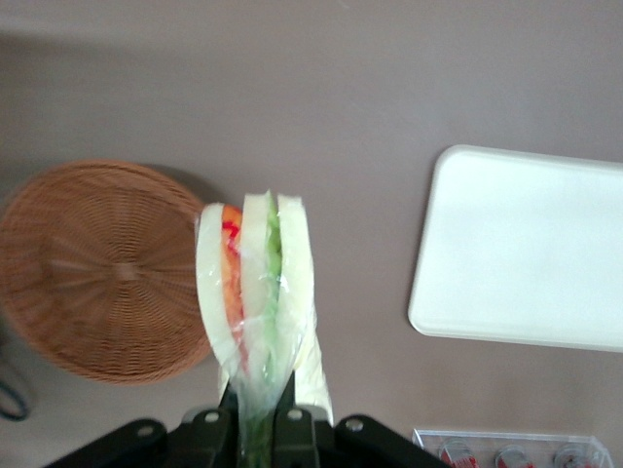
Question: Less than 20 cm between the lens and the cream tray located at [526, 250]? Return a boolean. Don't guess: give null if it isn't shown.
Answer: false

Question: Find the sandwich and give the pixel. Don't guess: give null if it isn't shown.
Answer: [254, 292]

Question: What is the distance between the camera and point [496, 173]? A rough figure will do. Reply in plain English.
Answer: Maybe 50 cm.

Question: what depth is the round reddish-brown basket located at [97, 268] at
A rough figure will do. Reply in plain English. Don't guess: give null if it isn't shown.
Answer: 50 cm, roughly.

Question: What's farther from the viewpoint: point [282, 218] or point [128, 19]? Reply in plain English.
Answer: Looks like point [128, 19].

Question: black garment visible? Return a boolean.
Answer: false

